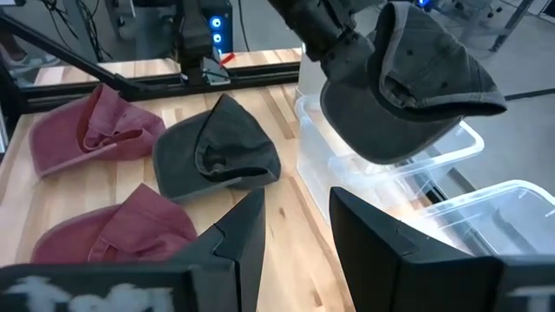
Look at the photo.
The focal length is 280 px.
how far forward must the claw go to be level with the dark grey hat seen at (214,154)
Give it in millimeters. Still 393 mm.
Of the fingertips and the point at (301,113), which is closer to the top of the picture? The point at (301,113) is nearer the top of the picture than the fingertips.
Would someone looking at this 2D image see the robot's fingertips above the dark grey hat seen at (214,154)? No.
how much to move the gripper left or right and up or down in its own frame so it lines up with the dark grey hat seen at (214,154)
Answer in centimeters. It's 12.5 cm left and 12.8 cm down.
